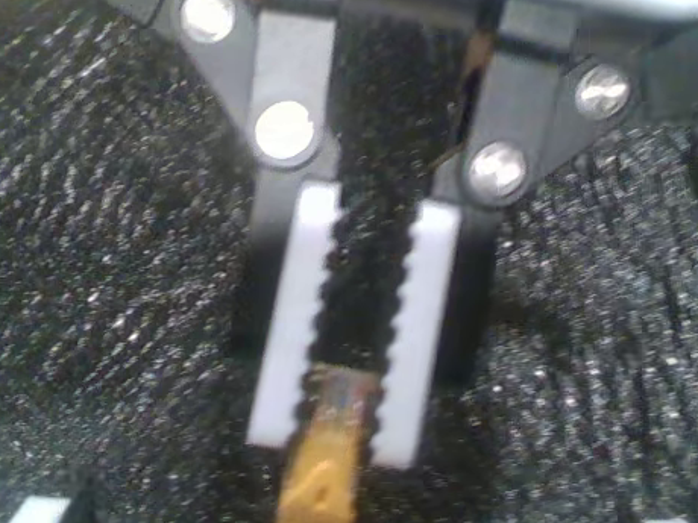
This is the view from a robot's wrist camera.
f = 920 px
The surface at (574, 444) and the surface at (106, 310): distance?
about 22.0 cm
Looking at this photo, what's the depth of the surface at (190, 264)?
about 42.8 cm
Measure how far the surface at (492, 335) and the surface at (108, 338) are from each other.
about 17.5 cm
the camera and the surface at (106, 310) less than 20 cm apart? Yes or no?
no
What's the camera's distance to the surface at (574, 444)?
about 41.2 cm
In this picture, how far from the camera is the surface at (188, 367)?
about 41.7 cm
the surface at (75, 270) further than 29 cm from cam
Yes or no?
yes
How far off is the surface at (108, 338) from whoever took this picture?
about 42.0 cm
